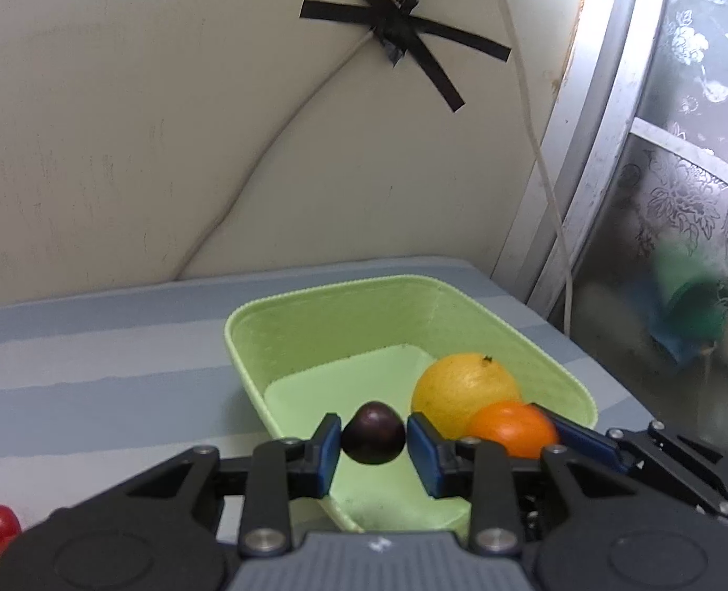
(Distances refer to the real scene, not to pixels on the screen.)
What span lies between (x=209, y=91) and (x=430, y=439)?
0.965 ft

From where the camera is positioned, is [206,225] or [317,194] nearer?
[206,225]

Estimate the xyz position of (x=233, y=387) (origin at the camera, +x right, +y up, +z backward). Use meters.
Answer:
(-0.082, -0.056, -0.230)

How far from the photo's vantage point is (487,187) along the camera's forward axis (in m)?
0.453

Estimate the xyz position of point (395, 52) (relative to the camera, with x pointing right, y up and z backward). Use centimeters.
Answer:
(2.6, 22.2, -30.8)

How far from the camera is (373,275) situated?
407mm

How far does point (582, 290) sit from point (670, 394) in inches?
7.47

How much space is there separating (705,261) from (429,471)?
435mm

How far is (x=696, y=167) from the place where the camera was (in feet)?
1.014

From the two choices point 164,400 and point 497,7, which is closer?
point 164,400

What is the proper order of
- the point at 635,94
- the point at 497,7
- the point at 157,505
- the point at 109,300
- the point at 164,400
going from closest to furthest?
the point at 157,505 → the point at 164,400 → the point at 109,300 → the point at 497,7 → the point at 635,94

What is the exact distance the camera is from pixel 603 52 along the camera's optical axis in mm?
348

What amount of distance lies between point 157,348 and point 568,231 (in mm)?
492

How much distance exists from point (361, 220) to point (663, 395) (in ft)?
1.405

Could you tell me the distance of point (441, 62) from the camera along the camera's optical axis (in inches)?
13.20

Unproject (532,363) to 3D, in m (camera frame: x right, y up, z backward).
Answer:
(0.107, -0.042, -0.230)

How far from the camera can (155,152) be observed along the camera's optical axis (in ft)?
0.890

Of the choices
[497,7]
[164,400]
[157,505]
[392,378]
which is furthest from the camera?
[497,7]

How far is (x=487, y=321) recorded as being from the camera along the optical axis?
0.259 meters

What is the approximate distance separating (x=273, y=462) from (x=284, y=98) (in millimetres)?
298

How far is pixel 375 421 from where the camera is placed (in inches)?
5.27

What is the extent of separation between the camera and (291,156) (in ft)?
1.084
